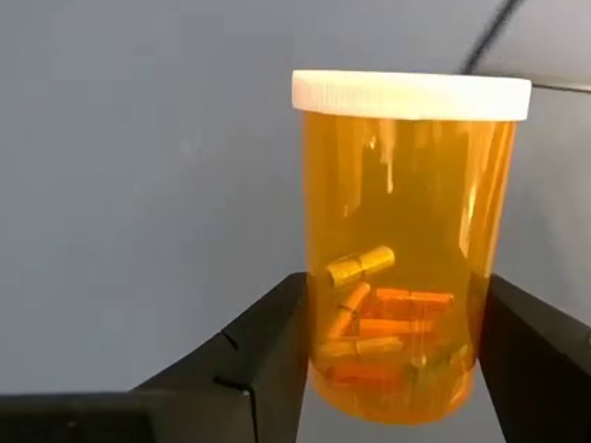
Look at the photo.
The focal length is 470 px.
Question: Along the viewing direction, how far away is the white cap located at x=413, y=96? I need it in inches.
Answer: About 2.8 inches from the camera.

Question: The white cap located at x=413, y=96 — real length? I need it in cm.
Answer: 4.1 centimetres, roughly.

